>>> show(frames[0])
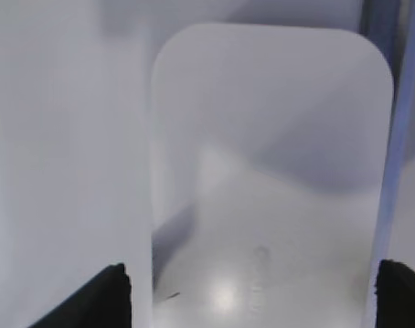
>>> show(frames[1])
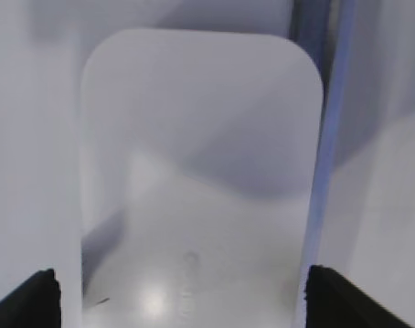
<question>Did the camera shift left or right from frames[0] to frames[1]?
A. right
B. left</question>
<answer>A. right</answer>
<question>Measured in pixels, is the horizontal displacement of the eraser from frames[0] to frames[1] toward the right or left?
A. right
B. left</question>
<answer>B. left</answer>
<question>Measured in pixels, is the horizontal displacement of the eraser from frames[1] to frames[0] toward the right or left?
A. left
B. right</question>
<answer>B. right</answer>
